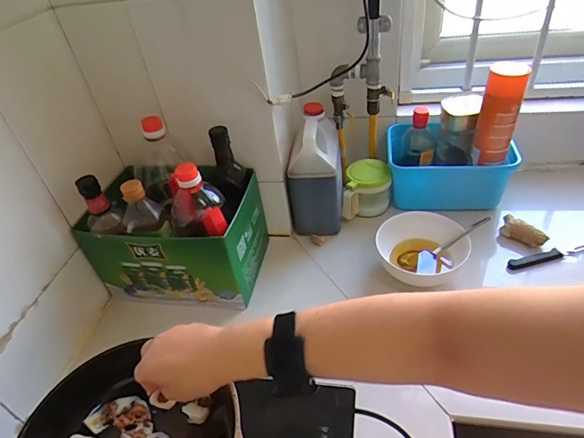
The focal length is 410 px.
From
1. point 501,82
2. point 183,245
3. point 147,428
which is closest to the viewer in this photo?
point 147,428

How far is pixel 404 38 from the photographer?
0.819 m

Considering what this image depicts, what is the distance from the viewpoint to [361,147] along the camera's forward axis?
866mm

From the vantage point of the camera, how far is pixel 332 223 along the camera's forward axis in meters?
0.796

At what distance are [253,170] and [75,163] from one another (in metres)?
0.343

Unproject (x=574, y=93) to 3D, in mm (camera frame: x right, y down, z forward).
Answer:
(590, -261, 851)

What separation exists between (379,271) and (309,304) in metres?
0.149

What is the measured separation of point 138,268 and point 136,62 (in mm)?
335

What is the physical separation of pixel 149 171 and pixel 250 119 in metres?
0.186

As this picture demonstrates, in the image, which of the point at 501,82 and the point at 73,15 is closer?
the point at 73,15

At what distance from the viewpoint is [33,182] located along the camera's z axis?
58.7cm

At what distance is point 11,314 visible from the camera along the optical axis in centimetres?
55.9

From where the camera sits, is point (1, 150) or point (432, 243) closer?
point (1, 150)

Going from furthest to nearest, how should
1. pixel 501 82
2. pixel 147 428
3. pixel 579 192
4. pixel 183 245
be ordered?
pixel 579 192 > pixel 501 82 > pixel 183 245 > pixel 147 428

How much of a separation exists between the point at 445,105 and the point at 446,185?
193 mm

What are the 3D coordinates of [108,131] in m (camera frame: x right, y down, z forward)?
(-0.336, -0.160, 0.747)

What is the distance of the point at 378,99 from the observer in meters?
0.792

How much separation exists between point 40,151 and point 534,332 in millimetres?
805

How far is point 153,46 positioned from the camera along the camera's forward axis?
631mm

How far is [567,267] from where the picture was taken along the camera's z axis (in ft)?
2.370

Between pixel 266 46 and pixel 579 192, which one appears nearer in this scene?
pixel 266 46

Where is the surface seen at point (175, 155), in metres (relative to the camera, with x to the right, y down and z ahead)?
(-0.193, -0.106, 0.676)

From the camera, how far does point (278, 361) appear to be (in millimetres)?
371
